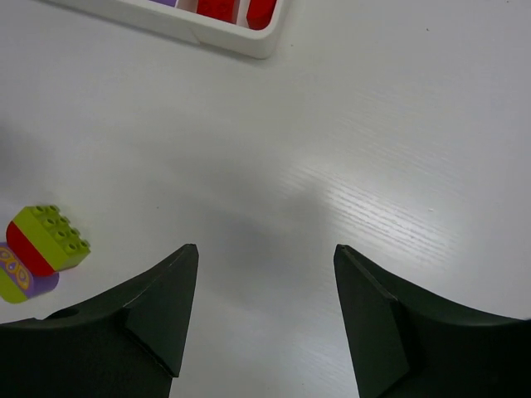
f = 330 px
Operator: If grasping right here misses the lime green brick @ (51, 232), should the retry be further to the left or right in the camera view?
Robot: left
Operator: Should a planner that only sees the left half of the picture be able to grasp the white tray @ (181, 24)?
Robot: yes
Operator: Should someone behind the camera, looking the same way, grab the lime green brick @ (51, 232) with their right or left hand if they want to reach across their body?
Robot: right
